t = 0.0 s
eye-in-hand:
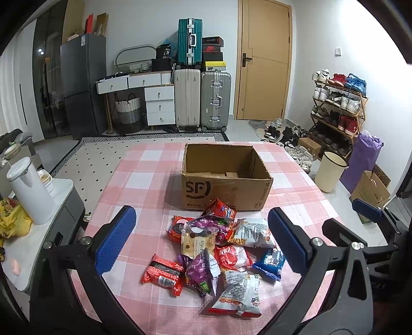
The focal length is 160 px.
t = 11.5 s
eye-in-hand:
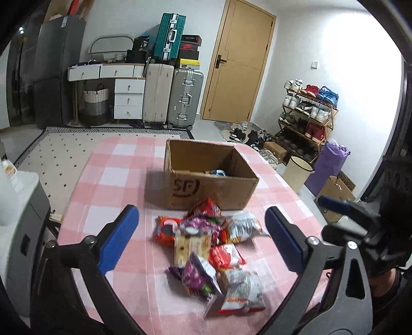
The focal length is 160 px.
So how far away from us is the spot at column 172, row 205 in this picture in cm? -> About 36.8 cm.
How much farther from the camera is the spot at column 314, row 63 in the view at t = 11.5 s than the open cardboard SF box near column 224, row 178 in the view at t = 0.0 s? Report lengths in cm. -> 111.5 cm.
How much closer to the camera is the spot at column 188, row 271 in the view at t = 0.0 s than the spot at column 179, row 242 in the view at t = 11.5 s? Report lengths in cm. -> 4.6 cm.
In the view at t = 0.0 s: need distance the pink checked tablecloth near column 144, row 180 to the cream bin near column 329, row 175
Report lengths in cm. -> About 135.6 cm.
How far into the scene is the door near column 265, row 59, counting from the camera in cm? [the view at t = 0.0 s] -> About 201.0 cm.
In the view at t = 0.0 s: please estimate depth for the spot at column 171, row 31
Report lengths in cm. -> About 161.6 cm.
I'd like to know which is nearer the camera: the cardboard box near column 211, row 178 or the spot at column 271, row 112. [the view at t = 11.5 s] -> The cardboard box near column 211, row 178.
